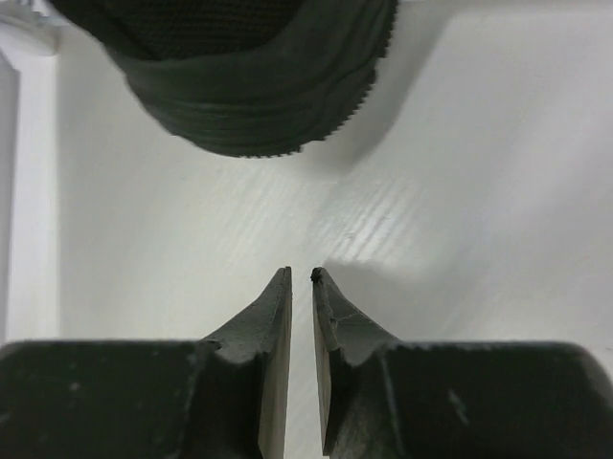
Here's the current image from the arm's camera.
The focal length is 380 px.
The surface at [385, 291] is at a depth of 0.158 meters.
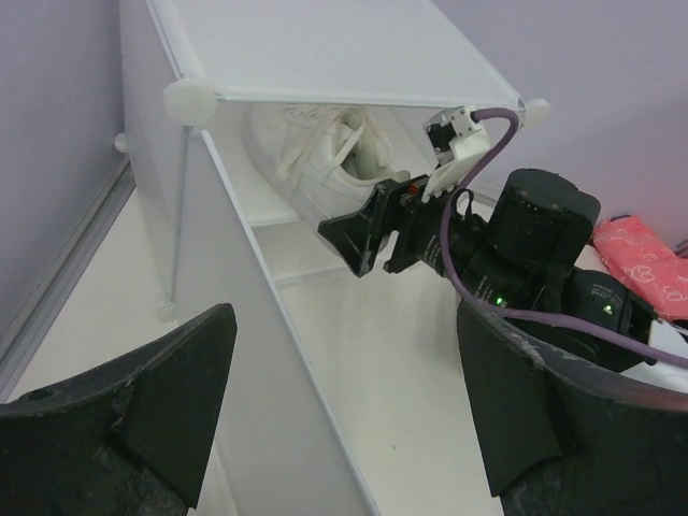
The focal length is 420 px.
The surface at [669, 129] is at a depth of 0.779 meters.
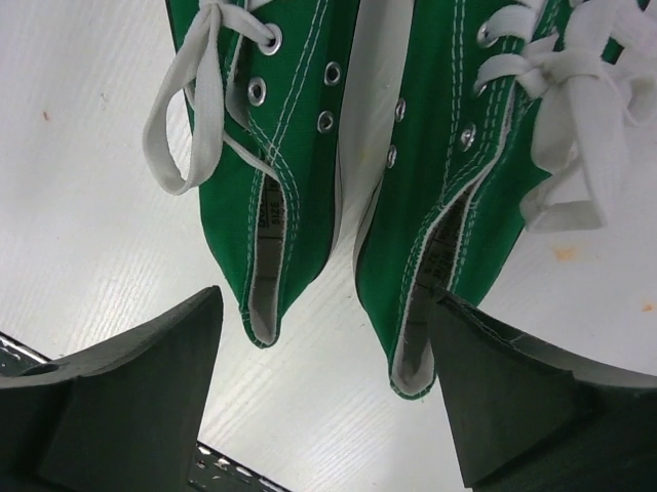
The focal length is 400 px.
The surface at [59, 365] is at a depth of 0.079 meters.
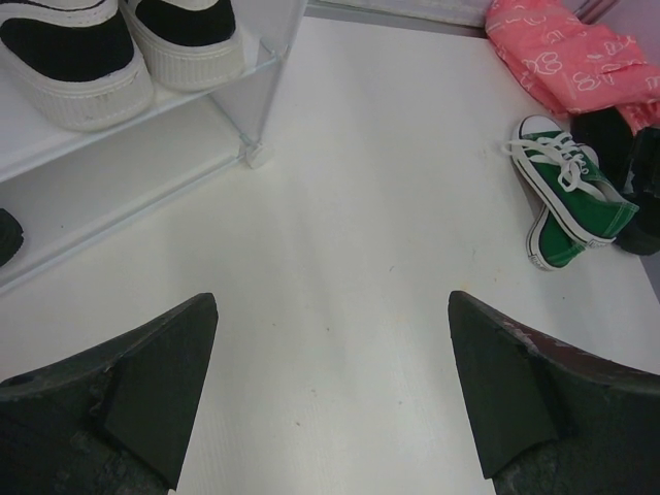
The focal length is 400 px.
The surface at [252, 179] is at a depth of 0.468 meters.
